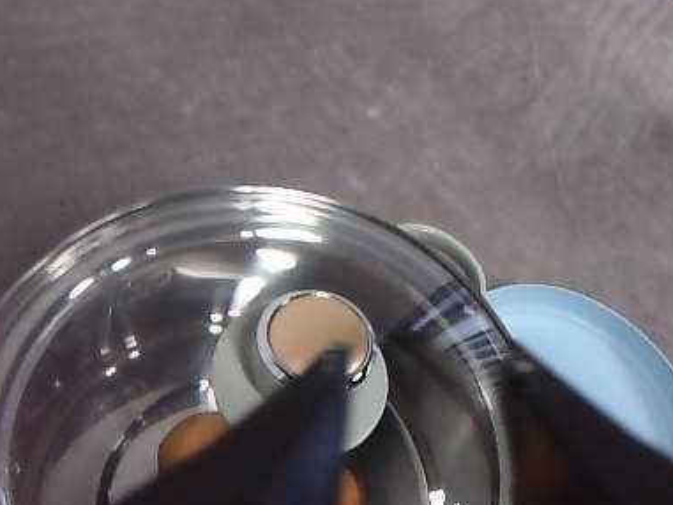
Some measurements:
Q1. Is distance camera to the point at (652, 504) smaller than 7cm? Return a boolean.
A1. false

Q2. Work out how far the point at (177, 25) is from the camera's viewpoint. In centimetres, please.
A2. ~69.6cm

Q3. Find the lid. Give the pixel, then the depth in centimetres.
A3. (115, 366), 38.3cm

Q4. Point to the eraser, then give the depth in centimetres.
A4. This image doesn't seem to have an eraser in it.

